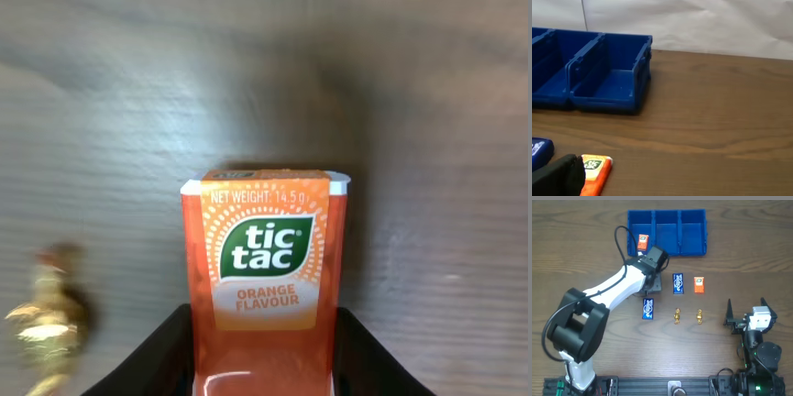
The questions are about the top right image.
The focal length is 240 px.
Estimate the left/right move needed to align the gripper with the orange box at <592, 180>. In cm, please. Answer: left: 12 cm
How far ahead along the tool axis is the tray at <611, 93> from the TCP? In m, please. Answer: 0.29 m
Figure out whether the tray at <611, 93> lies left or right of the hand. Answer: left
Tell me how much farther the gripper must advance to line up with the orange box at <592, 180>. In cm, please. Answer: 10 cm
